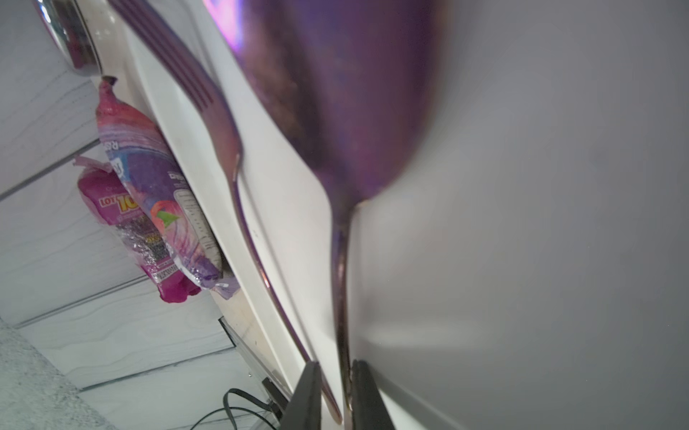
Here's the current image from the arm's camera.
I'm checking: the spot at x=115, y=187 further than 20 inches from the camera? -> no
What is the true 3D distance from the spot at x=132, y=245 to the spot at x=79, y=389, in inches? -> 12.1
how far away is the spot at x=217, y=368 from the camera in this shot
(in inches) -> 19.1
